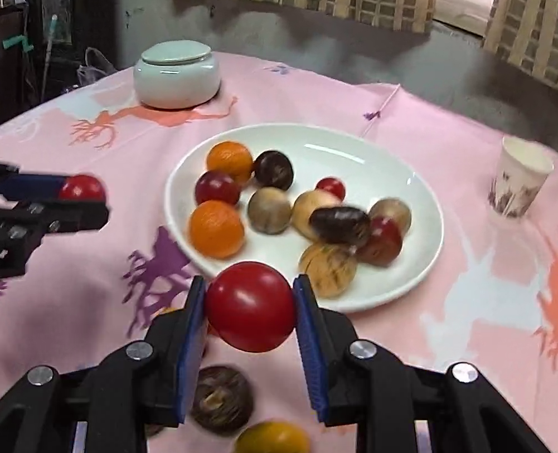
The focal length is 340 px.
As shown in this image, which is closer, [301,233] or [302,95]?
[301,233]

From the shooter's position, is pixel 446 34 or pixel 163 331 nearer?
pixel 163 331

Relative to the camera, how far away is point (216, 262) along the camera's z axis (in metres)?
0.266

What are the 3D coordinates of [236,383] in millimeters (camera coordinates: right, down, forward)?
(-23, 92, 185)

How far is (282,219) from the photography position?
287mm

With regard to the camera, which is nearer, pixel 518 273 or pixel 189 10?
pixel 518 273

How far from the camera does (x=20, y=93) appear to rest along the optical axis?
1.339 meters

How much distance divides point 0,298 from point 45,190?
0.136m

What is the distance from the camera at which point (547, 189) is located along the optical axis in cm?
39.5

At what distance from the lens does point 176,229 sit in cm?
25.1

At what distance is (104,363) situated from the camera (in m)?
0.070

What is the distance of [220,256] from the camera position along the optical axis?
10.21 inches

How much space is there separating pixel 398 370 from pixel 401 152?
39.4 cm

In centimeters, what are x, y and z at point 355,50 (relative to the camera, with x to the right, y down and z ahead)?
(24.6, -53.2, 93.7)

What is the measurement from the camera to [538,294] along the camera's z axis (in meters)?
0.259

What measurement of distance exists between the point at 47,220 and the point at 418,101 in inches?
23.46

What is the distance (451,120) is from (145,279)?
1.708ft

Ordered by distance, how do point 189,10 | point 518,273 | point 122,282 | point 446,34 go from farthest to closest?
point 189,10, point 446,34, point 518,273, point 122,282

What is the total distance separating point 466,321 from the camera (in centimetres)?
24.7

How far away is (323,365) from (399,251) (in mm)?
204

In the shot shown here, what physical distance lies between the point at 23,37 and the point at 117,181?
1.559 meters

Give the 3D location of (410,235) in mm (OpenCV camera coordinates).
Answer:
(123, 10, 305)

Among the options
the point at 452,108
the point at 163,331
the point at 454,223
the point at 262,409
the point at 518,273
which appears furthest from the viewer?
the point at 452,108
